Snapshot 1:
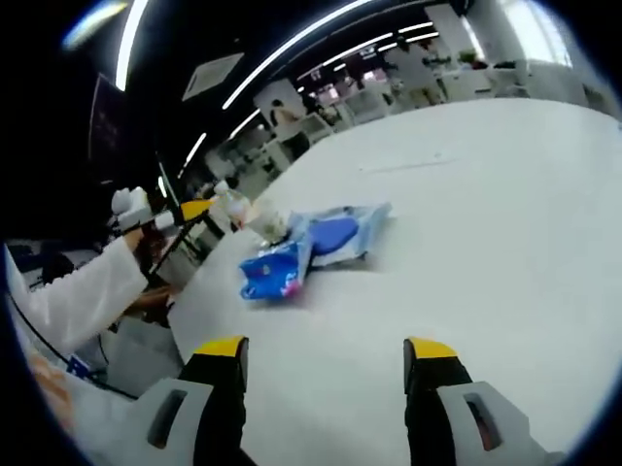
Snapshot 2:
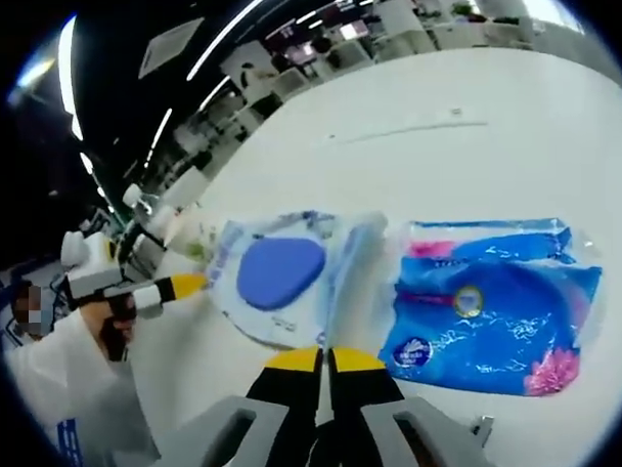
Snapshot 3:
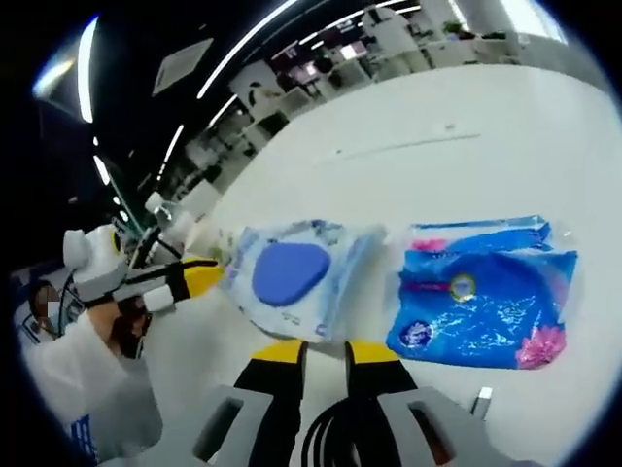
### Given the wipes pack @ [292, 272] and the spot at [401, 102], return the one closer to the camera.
The wipes pack @ [292, 272], by the look of it.

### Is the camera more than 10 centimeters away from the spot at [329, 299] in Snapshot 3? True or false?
true

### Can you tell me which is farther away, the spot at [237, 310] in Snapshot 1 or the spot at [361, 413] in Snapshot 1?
The spot at [237, 310] in Snapshot 1.

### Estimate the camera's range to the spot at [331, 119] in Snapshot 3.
About 53.5 centimeters.

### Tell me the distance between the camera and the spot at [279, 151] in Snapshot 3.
59.3 centimeters or so.

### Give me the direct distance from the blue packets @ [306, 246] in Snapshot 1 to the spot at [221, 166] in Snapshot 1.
Straight line: 511.2 centimeters.

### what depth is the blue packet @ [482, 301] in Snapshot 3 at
The depth is 9.7 centimeters.

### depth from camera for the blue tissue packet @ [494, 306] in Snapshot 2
It's roughly 8.1 centimeters from the lens.

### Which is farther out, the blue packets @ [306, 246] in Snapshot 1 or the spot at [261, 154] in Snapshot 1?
I'd go with the spot at [261, 154] in Snapshot 1.

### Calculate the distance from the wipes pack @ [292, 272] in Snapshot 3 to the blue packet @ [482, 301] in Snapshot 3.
Close to 16.8 centimeters.

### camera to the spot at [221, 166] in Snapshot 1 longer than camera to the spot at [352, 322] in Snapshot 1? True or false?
true

